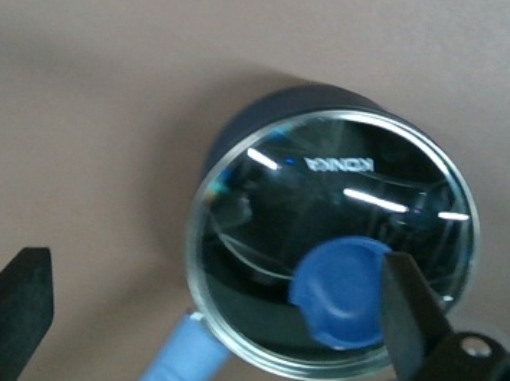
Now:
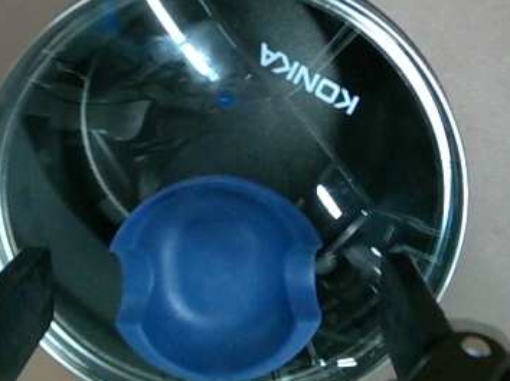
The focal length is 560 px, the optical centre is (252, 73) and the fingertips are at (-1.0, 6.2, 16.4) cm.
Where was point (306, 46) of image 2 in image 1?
[328, 146]
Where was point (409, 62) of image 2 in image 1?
[385, 122]
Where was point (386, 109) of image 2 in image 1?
[388, 153]
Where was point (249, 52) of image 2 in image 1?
[301, 166]
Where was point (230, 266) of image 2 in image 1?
[352, 280]
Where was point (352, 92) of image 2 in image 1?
[366, 157]
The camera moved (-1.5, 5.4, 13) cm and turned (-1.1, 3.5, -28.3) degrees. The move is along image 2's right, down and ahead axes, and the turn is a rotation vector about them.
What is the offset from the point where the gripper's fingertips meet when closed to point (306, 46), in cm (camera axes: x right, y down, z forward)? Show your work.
In image 1: (328, 146)
Lens distortion: small
With the camera's turn undone = (328, 146) rotated by (1.1, -3.5, 28.3) degrees = (254, 154)
Parallax in y = 154 - 46 = 108 px
Pixels from centre = 154 - 73 = 81 px
Depth = (focal length * move down - pixels from centre * move ahead) / parallax = (560 * 5.4 - 81 * 13) / 108 = (3024 - 1053) / 108 = 1971 / 108 = 18.2 cm
Right of the camera = (x - centre x) * depth / focal length = (306 - 252) * 18.2 / 560 = 1.8 cm
Down from the camera = (y - centre y) * depth / focal length = (46 - 73) * 18.2 / 560 = -0.9 cm
Offset = (right, down, depth) - fingertips = (1.8, -0.9, 18.2) - (-1.0, 6.2, 16.4) = (2.8, -7.1, 1.8) cm
Between the fingers? no
